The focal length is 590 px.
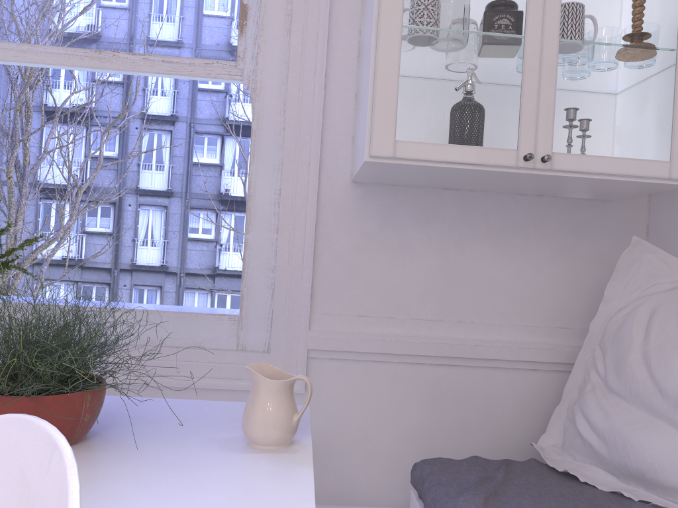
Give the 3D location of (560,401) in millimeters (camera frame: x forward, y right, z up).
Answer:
(1724, 650, -434)

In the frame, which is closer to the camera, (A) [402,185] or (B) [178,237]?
(A) [402,185]

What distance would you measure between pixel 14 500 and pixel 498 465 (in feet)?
4.22

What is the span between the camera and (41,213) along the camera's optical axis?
498cm

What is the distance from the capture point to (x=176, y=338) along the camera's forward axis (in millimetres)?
1790

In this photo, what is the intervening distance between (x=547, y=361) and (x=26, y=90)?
9.69 feet

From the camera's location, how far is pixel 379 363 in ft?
5.88

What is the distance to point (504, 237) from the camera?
182 centimetres

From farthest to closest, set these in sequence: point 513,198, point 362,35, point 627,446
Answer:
1. point 513,198
2. point 362,35
3. point 627,446

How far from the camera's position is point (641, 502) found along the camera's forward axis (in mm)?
1321

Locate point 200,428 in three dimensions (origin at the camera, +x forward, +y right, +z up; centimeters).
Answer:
(124, -29, -37)

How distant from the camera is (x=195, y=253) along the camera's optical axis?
16.6 ft

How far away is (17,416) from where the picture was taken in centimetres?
52

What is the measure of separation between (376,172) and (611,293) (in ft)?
2.45

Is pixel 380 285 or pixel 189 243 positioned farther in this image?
pixel 189 243

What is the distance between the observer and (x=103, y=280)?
501cm

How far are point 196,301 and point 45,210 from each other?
1485 mm

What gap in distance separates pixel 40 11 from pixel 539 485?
6.61 feet

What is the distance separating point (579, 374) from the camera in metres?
1.69

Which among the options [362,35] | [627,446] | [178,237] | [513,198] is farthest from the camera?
[178,237]

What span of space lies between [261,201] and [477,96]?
726mm

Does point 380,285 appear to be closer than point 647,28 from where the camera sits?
No

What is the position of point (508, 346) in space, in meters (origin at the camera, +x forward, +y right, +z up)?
(1.80, 0.52, -0.28)
